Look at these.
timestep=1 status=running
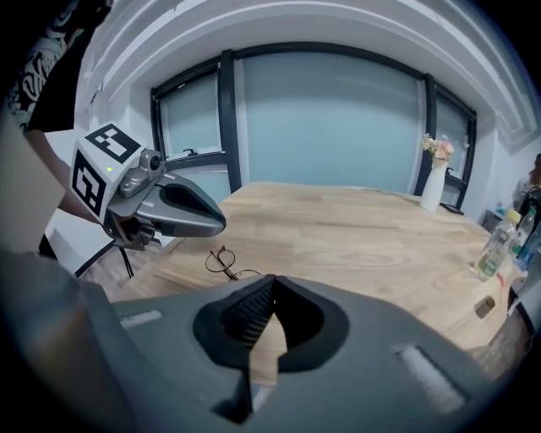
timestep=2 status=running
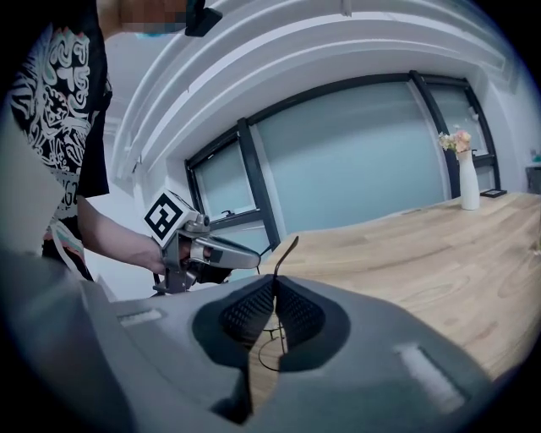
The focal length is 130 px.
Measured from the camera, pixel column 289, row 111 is 83.6 cm away.
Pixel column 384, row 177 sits 71.3 cm from the camera.
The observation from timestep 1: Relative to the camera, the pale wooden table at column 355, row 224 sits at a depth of 31.1 cm.
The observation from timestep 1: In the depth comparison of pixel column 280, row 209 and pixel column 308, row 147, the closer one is pixel column 280, row 209.
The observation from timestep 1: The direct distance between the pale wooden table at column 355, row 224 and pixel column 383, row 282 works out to 18.3 cm.
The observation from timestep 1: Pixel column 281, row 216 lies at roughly 36.2 cm from the camera.
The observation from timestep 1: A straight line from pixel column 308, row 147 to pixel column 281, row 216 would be 74.5 cm long.
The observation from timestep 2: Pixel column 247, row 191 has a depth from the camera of 111.1 cm.
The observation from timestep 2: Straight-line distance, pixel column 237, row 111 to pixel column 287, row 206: 94.2 cm.
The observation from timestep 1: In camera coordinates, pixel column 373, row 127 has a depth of 68.9 cm.
